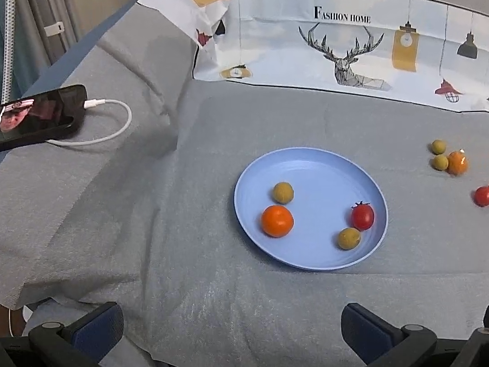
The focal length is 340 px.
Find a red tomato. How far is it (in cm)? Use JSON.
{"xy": [362, 215], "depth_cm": 39.3}
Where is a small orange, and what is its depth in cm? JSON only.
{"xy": [278, 221], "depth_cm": 38.6}
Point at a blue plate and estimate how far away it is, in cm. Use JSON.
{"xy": [328, 184], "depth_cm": 44.4}
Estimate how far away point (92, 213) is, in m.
0.291
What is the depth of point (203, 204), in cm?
43.8
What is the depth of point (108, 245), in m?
0.302
